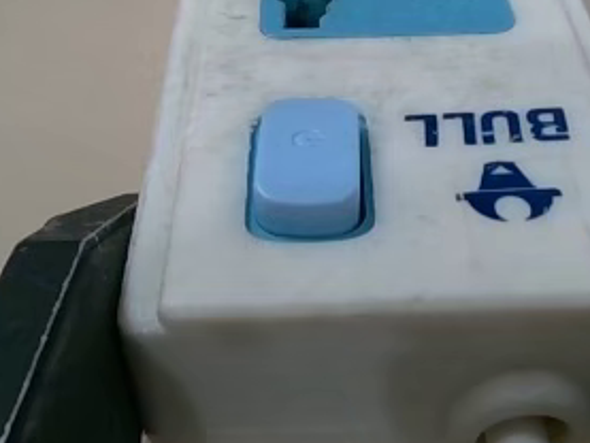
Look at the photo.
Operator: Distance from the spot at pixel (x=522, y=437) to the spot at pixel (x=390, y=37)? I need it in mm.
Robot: Around 47 mm, point to point.
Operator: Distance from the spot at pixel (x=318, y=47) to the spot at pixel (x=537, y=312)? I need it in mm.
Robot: Around 41 mm, point to point.
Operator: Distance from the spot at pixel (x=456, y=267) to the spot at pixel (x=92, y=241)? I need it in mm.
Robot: Around 33 mm, point to point.
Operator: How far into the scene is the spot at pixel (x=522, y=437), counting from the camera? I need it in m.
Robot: 0.080 m or so.
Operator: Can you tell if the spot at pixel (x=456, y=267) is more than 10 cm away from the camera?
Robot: No.
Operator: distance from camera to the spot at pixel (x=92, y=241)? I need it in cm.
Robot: Looks like 7.8 cm.
